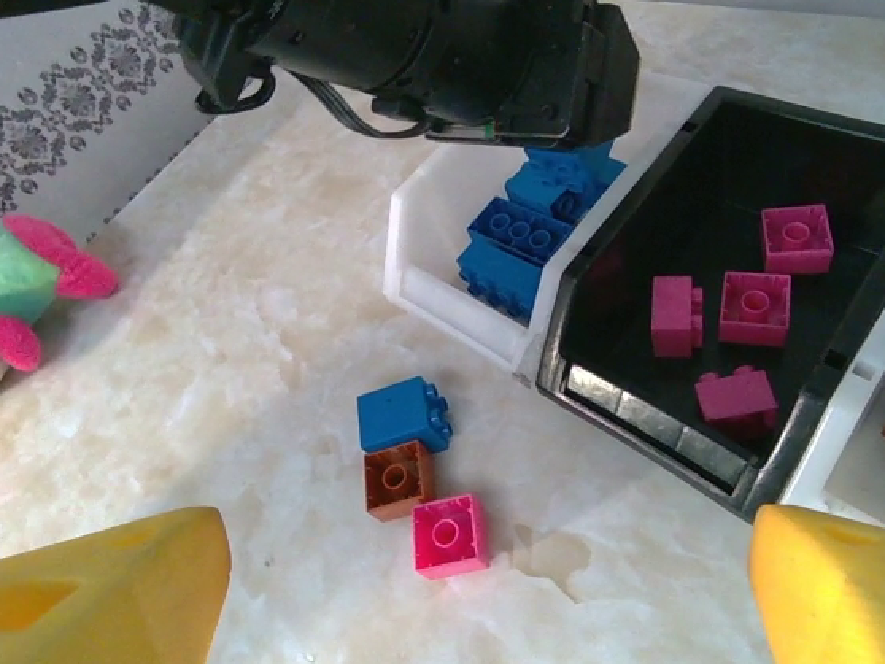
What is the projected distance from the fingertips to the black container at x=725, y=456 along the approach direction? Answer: 5.3 inches
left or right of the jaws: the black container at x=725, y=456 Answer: Right
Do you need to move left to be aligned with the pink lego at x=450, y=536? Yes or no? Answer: Yes
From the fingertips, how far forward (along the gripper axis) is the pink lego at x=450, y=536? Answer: 6.0 inches
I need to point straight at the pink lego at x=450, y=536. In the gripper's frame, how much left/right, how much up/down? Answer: 0.7 inches to the left, 6.3 inches down
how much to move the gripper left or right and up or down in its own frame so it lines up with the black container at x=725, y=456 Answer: 3.9 inches to the right, 3.8 inches down
